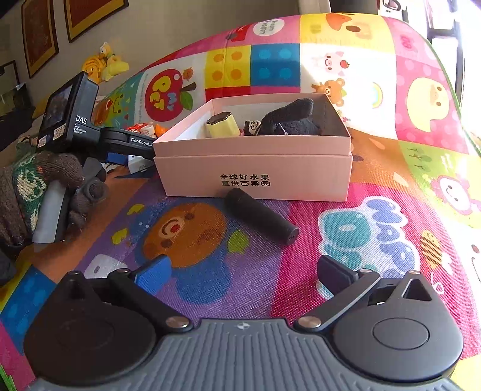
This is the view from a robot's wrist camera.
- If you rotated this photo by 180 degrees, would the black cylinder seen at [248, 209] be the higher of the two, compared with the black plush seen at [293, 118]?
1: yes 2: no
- 1: yes
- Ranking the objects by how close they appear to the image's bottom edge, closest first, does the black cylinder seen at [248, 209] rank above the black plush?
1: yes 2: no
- 1: yes
